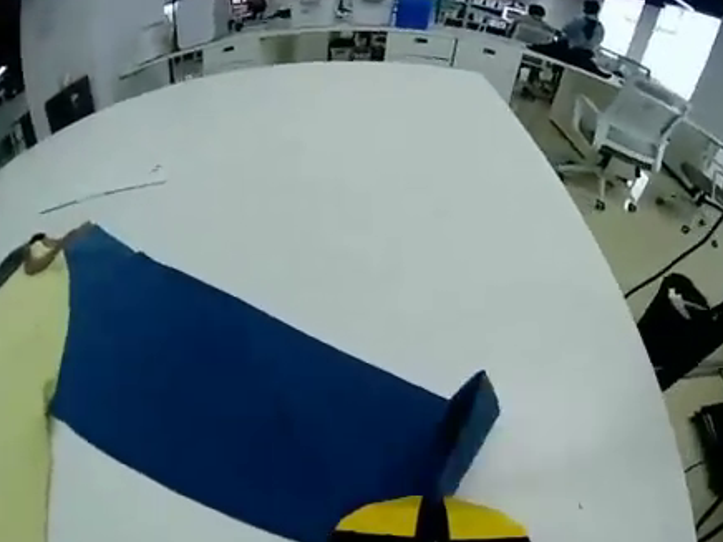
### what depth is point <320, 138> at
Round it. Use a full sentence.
The camera sees point <320, 138> at a depth of 40 centimetres.

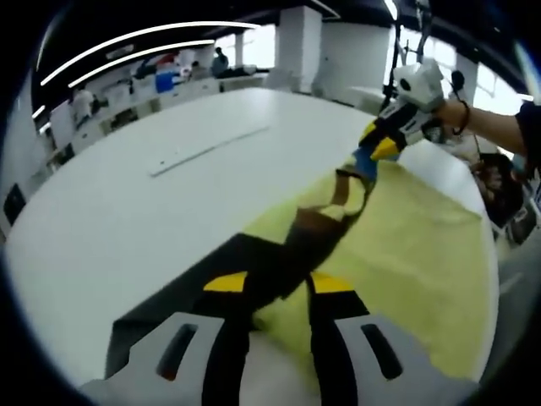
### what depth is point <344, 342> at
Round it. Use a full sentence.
The camera sees point <344, 342> at a depth of 5 centimetres.

